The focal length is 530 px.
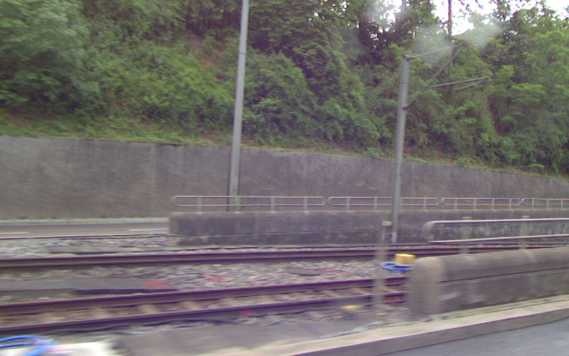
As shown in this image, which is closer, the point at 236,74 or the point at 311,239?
the point at 311,239

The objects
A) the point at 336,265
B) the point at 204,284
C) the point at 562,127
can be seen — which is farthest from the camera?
the point at 562,127

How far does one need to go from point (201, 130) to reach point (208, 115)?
1.00 metres

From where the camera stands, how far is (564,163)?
4457 centimetres

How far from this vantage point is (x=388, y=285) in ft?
28.3

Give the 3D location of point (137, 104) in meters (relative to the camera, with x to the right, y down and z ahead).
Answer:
(-6.55, -3.13, 24.18)

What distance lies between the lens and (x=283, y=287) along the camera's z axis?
9.10 m

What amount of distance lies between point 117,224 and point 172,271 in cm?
802

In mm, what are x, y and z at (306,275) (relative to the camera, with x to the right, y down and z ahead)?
(429, 1789, 10107)

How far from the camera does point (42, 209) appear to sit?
20178 mm

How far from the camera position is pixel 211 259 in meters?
10.9

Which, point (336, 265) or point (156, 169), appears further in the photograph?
point (156, 169)

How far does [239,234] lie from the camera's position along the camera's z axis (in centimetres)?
1528

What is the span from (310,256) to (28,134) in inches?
522

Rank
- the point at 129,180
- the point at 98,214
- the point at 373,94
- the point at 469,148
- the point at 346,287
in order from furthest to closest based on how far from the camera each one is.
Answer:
1. the point at 469,148
2. the point at 373,94
3. the point at 129,180
4. the point at 98,214
5. the point at 346,287

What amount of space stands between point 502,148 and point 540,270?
33.0 metres

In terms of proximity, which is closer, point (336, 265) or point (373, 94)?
point (336, 265)

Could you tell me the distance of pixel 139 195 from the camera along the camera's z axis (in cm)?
2194

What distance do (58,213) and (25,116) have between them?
13.9ft

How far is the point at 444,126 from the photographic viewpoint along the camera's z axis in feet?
111

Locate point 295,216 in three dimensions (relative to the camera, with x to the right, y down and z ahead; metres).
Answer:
(0.35, 1.13, 16.23)

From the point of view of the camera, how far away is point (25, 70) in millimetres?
20650

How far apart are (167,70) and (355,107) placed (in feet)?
35.9
